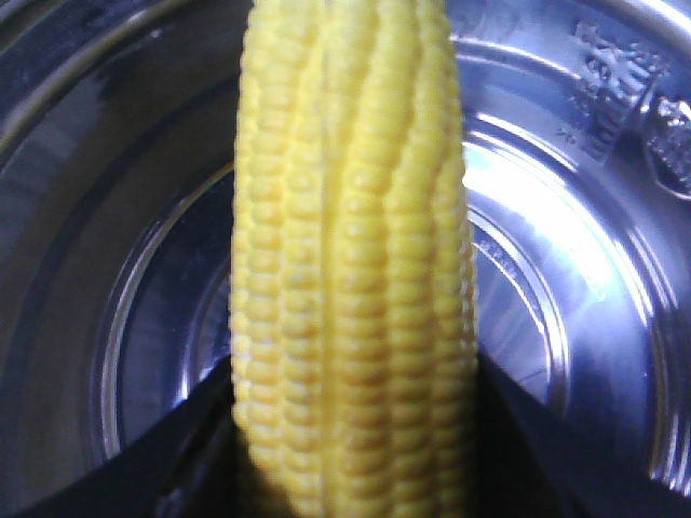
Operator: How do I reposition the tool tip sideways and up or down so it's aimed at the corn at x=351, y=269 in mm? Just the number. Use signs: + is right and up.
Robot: (-1, 38)
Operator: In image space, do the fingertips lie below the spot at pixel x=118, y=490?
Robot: no
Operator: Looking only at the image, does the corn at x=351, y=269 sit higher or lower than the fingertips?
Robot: higher
